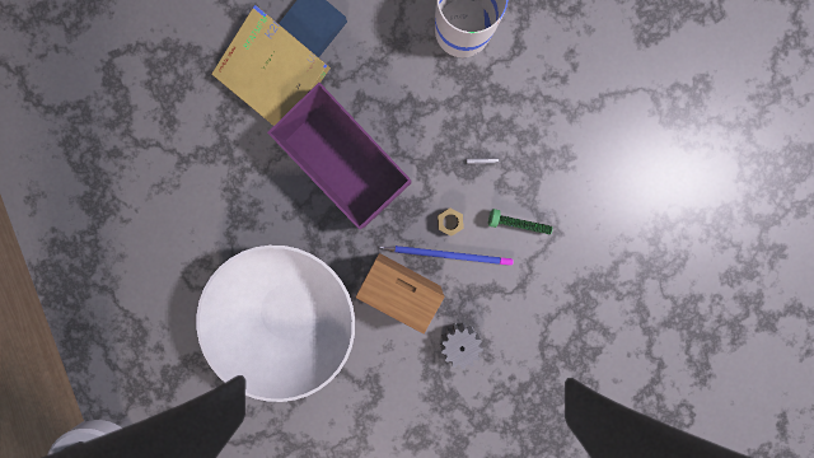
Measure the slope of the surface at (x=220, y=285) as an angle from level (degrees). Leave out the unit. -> 64
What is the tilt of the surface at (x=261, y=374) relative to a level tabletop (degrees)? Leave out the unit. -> 56
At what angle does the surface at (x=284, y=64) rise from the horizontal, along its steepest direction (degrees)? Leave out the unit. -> 10
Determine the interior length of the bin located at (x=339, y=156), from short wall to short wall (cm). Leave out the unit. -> 12
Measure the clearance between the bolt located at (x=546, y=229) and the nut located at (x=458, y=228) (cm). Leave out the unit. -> 3
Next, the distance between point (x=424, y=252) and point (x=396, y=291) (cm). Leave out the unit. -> 6
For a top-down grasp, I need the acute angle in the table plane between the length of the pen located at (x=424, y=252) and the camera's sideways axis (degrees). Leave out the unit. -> 6
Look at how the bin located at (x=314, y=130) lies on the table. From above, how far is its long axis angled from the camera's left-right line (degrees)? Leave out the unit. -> 47
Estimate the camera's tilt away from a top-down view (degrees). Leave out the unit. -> 3
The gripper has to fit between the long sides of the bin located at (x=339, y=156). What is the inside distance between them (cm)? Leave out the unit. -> 6
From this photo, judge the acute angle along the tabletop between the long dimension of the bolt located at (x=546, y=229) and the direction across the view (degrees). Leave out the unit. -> 12
